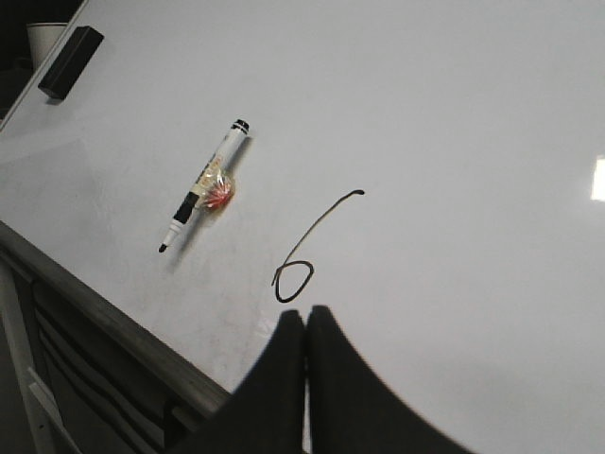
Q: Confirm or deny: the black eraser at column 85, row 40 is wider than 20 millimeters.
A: Yes.
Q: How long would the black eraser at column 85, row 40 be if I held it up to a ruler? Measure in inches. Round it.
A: 5 inches.
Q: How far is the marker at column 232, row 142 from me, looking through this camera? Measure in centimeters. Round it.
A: 42 centimeters.
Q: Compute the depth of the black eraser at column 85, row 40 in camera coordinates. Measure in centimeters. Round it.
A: 73 centimeters.
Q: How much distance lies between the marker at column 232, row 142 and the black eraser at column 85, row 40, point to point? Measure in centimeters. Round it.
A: 47 centimeters.
